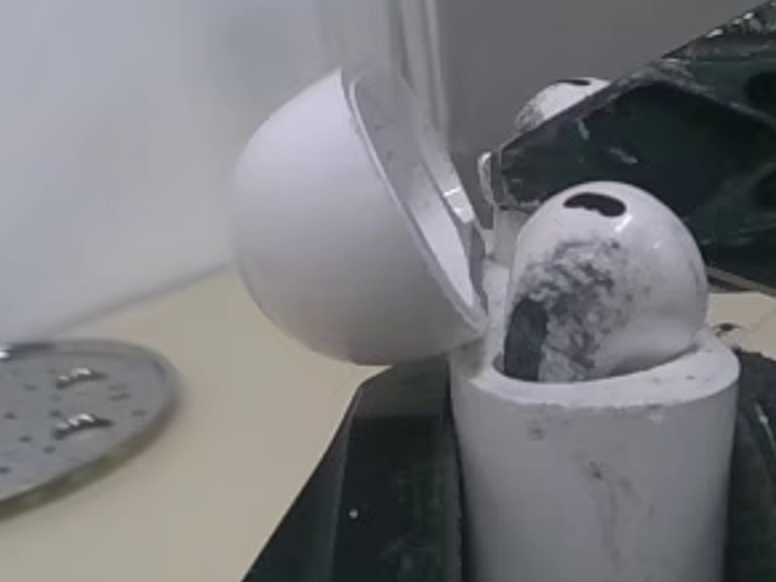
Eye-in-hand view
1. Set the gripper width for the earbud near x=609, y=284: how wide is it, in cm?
approx. 1.4 cm
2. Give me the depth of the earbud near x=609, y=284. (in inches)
approx. 2.8 in
